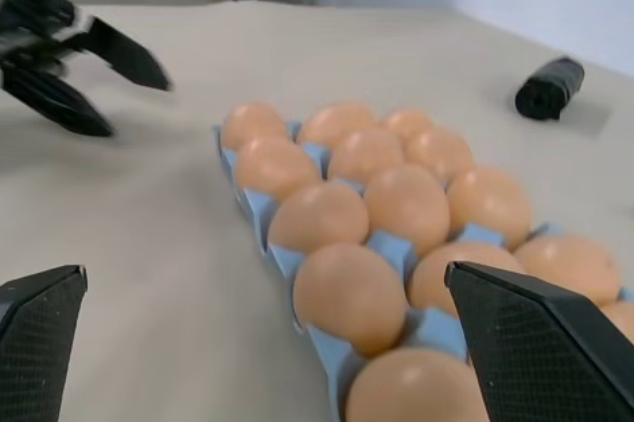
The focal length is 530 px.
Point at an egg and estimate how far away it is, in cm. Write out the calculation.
Position in the image: (349, 294)
Edges: (298, 268), (404, 321)
Size in the image = sqrt((404 - 298)^2 + (321 - 268)^2) = 119 px
True size: about 4.5 cm
Depth = focal length * true size / size in the image = 530 * 4.5 / 119 = 20.0 cm
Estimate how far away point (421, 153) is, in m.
0.297
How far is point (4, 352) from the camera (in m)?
0.068
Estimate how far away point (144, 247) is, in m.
0.270
